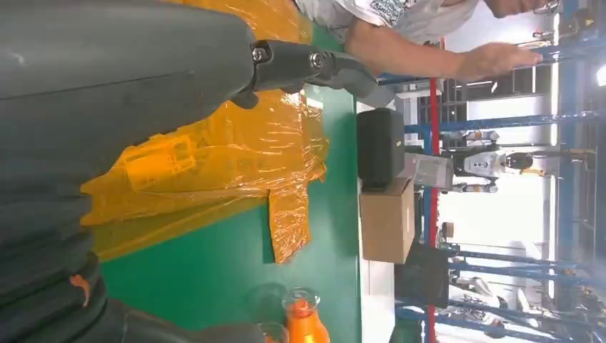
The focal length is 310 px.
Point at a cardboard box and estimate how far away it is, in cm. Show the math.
Position in the image: (386, 206)
Endpoints: (387, 189), (387, 261)
Span in the image = 261 - 189 = 72 px
Actual span ≈ 21.0 cm
Depth = focal length × actual span / span in the image = 310 × 21.0 / 72 = 90.4 cm
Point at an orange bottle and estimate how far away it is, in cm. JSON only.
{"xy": [310, 329], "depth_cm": 47.1}
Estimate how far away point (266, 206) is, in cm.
45.6
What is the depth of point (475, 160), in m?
2.860
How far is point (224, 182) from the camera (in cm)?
36.6
